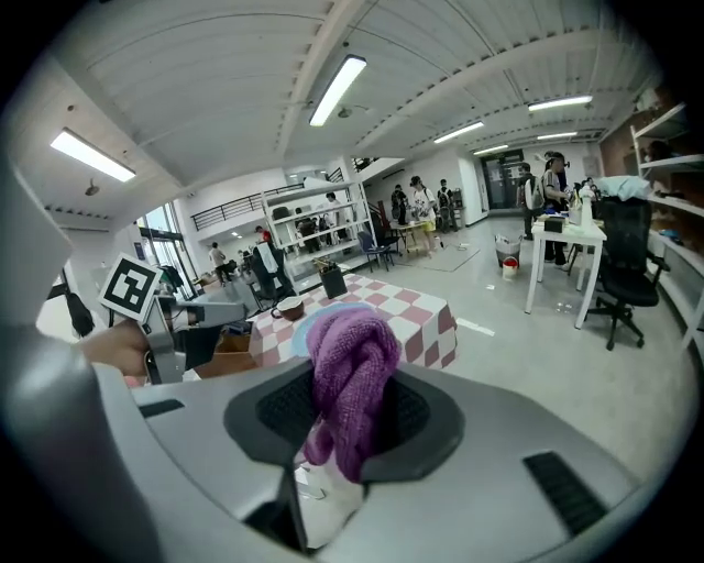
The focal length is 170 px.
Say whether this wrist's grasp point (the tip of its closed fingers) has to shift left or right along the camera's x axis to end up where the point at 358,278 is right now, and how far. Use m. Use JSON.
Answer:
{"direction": "right", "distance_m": 0.054}

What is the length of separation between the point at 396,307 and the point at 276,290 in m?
2.131

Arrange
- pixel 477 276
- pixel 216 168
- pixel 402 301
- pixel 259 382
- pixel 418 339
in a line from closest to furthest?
1. pixel 259 382
2. pixel 418 339
3. pixel 402 301
4. pixel 477 276
5. pixel 216 168

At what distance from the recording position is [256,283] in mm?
2307

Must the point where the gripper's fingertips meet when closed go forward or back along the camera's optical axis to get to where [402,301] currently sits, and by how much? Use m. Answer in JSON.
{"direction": "forward", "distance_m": 0.417}

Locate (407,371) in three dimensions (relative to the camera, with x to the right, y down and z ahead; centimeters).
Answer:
(3.2, 5.1, 8.0)

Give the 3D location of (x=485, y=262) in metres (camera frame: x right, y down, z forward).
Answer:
(2.173, -0.232, 2.205)

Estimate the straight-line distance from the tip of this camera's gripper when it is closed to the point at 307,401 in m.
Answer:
0.036

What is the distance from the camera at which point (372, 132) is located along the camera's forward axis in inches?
110.57

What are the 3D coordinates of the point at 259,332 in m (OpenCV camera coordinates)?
(-0.310, 0.193, 0.520)

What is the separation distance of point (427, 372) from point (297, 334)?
0.444m

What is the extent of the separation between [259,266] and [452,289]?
250.0cm

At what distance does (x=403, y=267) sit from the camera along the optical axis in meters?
2.997

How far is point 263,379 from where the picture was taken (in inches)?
2.62

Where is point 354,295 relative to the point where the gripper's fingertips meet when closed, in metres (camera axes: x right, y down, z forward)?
(0.031, 0.021, 0.561)

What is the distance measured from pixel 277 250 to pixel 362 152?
3.143m

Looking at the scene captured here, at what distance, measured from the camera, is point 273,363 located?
401 millimetres

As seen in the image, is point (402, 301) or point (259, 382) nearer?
point (259, 382)

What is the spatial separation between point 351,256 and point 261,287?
88.69 inches

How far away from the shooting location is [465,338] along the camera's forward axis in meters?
1.198

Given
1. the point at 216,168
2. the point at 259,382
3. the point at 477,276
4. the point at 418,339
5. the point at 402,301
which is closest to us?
the point at 259,382

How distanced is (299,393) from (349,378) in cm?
2.8

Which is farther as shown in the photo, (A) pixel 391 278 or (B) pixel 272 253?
(A) pixel 391 278

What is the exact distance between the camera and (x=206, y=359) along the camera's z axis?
0.187 m

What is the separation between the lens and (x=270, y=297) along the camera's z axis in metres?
2.217

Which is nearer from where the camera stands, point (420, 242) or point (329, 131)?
point (329, 131)

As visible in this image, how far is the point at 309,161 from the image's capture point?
3.066 m
